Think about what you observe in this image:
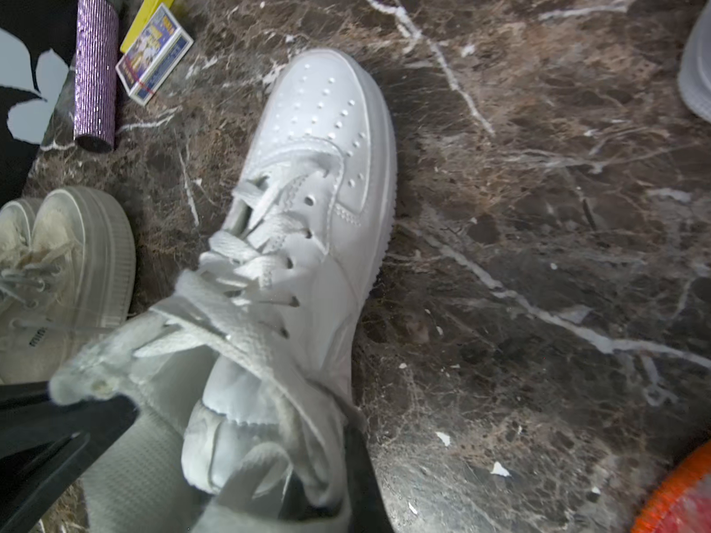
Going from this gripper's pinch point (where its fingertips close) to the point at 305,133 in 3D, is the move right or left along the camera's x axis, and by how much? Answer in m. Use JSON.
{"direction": "left", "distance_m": 0.018}

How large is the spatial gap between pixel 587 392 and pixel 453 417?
63mm

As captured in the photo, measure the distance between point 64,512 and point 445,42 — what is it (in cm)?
48.5

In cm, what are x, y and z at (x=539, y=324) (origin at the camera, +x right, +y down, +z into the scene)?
(9.5, 2.9, 16.6)

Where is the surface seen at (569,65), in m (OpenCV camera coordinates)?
(0.122, -0.108, 0.188)

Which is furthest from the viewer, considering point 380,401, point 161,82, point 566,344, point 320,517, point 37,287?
point 161,82

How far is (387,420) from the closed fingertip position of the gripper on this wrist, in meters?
0.095

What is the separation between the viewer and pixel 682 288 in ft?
0.498

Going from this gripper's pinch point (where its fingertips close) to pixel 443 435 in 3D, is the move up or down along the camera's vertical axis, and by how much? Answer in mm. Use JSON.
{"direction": "down", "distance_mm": 34}

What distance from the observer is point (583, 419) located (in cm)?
15.2

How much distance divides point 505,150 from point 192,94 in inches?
11.80

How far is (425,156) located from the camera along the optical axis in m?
0.204

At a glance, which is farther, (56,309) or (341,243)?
(56,309)

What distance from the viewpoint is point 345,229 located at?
140mm

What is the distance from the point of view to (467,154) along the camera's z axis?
0.643 ft

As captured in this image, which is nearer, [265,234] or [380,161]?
[265,234]

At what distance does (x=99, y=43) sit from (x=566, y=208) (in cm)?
49.2

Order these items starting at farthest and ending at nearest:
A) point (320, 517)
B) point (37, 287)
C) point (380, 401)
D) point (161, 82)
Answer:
point (161, 82) → point (37, 287) → point (380, 401) → point (320, 517)

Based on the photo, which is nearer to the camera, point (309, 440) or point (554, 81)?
point (309, 440)

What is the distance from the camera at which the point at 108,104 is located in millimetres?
323

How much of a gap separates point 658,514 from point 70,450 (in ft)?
0.765

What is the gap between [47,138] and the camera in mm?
395

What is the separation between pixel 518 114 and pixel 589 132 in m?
0.037

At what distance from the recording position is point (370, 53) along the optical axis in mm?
235

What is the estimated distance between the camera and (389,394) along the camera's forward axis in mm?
182

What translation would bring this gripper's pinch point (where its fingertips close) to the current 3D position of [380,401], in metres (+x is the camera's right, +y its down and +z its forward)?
(0.022, 0.024, 0.089)

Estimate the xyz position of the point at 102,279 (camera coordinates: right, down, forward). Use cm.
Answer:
(-22.6, 1.1, 24.6)
